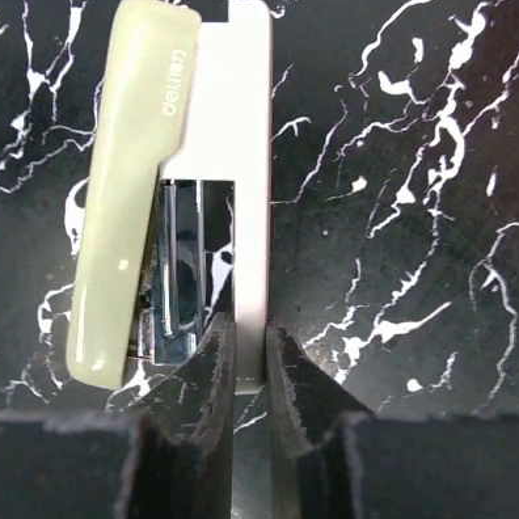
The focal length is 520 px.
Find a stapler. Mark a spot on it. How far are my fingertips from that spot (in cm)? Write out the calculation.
Where the fingertips would meet: pixel (253, 332), depth ≈ 14.9 cm
Stapler: pixel (185, 102), depth ≈ 12.0 cm
Forward = object depth - fingertip depth = 12.0 - 14.9 = -2.9 cm
Right of the fingertips ≈ -1.6 cm
Down from the fingertips ≈ -5.7 cm
Straight-line distance = √(forward² + right² + down²) = √((-2.9)² + (-1.6)² + (-5.7)²) = 6.6 cm
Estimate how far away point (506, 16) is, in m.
0.233
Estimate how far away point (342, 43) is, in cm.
23.0
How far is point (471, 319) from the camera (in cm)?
22.4
